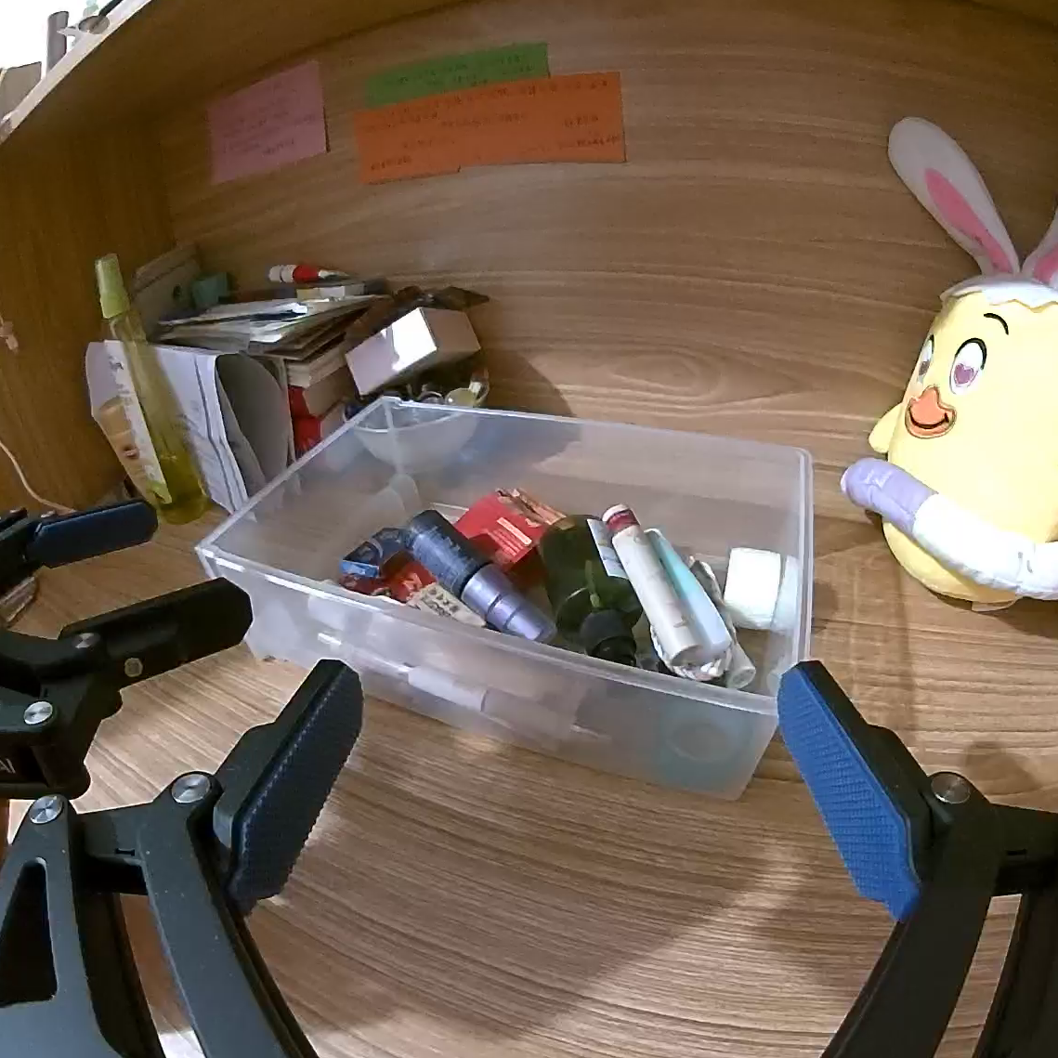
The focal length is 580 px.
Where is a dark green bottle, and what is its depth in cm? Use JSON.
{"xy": [594, 603], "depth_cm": 24.9}
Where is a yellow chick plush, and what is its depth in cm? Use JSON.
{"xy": [997, 443], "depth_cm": 20.5}
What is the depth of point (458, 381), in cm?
40.6
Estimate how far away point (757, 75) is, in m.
0.259
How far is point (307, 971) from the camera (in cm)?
14.3
